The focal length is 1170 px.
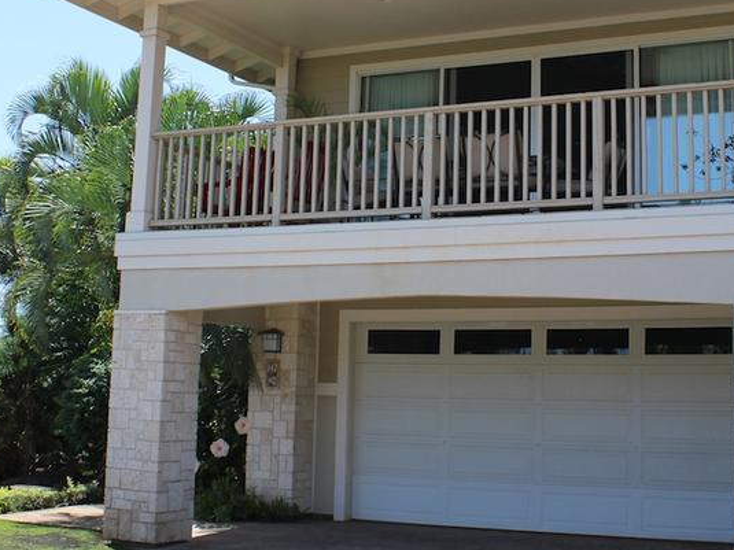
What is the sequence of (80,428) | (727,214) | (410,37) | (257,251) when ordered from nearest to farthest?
(727,214)
(257,251)
(410,37)
(80,428)

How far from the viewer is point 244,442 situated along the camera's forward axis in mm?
15042

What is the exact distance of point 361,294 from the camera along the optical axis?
10.5 metres

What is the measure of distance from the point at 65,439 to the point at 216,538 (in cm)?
594

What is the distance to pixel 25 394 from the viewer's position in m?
17.4

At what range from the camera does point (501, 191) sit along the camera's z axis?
11538mm

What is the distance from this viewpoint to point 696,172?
10.4m

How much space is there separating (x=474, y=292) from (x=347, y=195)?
6.84 feet

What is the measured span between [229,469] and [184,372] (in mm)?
3641

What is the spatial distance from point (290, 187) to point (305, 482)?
413 centimetres

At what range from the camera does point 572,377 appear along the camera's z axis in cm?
1268

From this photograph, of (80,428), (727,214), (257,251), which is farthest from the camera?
(80,428)

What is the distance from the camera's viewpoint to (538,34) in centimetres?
1251

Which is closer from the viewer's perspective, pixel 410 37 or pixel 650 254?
pixel 650 254

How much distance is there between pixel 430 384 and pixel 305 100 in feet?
11.9

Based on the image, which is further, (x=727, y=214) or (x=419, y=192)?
(x=419, y=192)

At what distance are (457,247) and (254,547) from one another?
11.7 feet

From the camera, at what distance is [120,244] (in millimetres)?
11573

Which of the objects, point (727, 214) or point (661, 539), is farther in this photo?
point (661, 539)

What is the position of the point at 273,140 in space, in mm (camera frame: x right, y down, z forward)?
(-971, -1404, 12153)

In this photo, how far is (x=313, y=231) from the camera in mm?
10677

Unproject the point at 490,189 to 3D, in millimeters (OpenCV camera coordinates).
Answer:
(1233, -849, 11566)

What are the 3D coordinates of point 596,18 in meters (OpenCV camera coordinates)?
(2.42, -2.71, 12.11)
